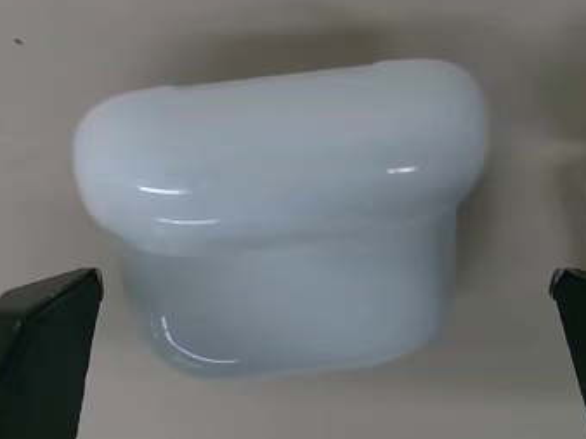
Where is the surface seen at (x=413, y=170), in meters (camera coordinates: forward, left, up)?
(0.081, -0.014, 0.006)

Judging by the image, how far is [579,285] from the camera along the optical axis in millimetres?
93

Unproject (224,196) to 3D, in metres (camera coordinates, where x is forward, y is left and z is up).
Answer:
(0.080, 0.008, 0.003)

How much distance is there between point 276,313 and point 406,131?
2.8 centimetres

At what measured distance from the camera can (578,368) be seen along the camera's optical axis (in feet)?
0.31

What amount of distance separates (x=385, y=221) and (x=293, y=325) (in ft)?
0.06

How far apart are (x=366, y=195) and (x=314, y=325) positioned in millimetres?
20

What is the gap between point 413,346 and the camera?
3.81 inches

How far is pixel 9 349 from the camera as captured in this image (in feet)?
0.22

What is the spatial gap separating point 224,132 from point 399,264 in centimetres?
2.8

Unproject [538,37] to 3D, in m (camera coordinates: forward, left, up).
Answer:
(0.099, -0.034, 0.026)

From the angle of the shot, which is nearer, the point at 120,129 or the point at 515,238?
the point at 120,129

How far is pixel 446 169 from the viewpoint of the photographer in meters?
0.08

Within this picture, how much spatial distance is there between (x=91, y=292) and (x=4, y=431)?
3.2 centimetres

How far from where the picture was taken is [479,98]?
0.278ft

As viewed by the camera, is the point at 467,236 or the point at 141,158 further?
the point at 467,236

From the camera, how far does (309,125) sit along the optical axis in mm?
79

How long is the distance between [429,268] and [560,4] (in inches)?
1.63

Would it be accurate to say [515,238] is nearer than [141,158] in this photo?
No

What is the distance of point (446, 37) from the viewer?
0.324ft

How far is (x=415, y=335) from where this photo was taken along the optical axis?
0.314 ft
